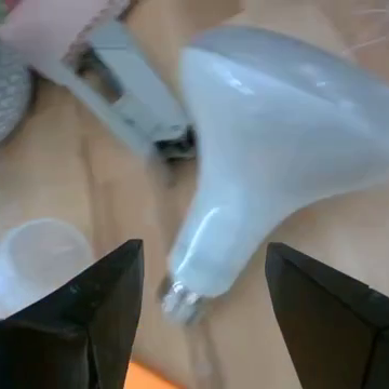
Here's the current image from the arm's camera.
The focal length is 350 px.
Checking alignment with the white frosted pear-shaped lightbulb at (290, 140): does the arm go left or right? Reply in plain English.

To center on the white frosted pear-shaped lightbulb at (290, 140), the arm must translate right.

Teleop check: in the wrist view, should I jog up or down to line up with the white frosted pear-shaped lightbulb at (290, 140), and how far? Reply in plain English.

In the wrist view, the vertical jog that puts the tool tip in line with the white frosted pear-shaped lightbulb at (290, 140) is 35 mm up.

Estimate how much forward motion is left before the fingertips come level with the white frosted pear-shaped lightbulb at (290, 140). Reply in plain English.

The forward distance from the fingertips along the gripper's pointing direction to the white frosted pear-shaped lightbulb at (290, 140) is 14 mm.

